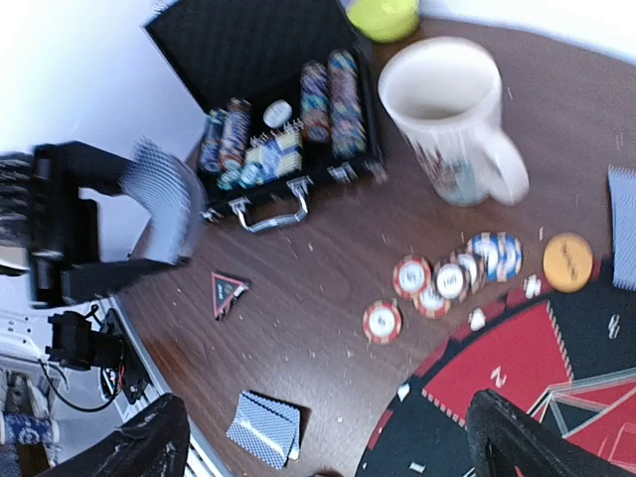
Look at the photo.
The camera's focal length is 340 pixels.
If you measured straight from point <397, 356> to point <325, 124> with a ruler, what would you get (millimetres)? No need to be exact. Around 281 mm
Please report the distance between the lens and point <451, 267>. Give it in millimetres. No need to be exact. Around 297 mm
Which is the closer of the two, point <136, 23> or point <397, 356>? Point <397, 356>
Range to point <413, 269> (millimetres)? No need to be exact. Around 321 mm
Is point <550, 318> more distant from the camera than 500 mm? No
